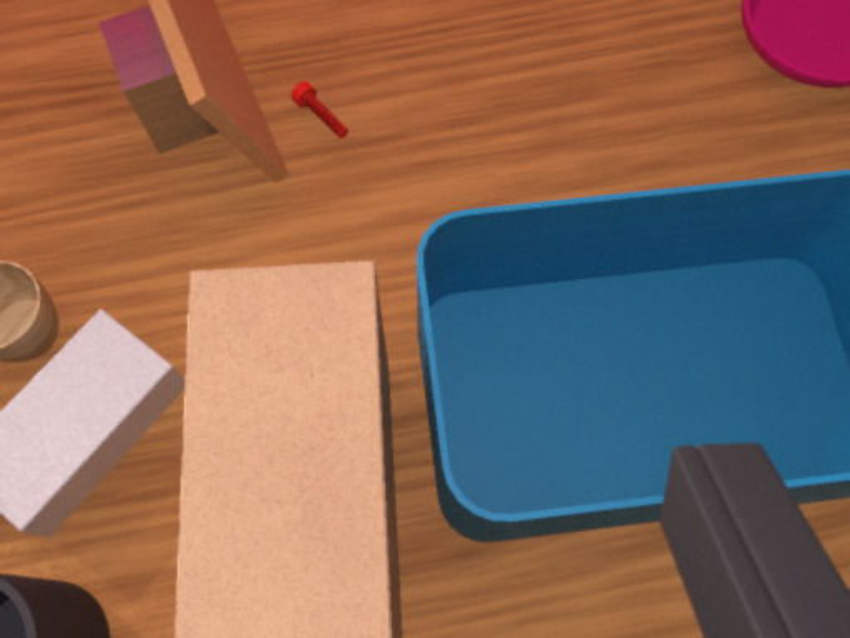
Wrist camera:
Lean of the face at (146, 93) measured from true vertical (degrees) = 1
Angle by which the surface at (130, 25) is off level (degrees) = 0
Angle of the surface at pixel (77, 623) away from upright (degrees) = 1
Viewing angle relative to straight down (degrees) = 20
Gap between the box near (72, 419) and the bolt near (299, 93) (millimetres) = 171
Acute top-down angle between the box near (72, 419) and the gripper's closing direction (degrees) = 51
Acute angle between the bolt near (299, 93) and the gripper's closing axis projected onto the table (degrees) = 49
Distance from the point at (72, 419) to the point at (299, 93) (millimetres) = 235
